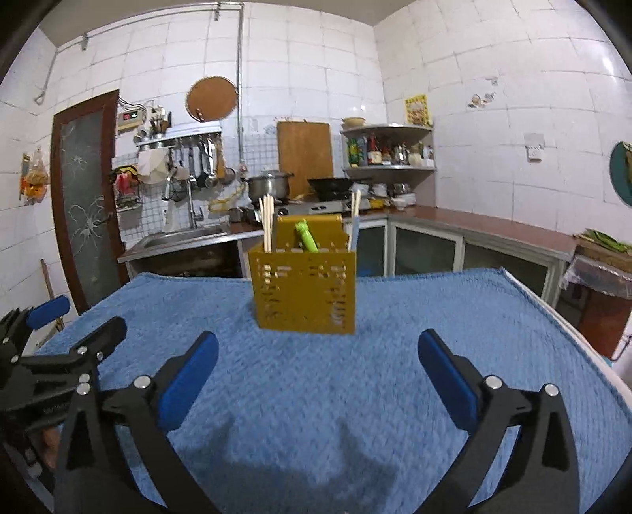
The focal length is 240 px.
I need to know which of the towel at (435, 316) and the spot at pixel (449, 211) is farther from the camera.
I think the spot at pixel (449, 211).
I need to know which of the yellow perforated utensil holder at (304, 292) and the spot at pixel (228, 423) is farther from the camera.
I think the yellow perforated utensil holder at (304, 292).
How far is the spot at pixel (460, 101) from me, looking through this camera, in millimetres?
1233 millimetres from the camera.
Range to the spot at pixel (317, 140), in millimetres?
It's 1711 millimetres away.
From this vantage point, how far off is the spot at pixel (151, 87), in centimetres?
Estimated at 106.9 centimetres.
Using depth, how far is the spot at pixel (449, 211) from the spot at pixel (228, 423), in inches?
The distance is about 66.8 inches.
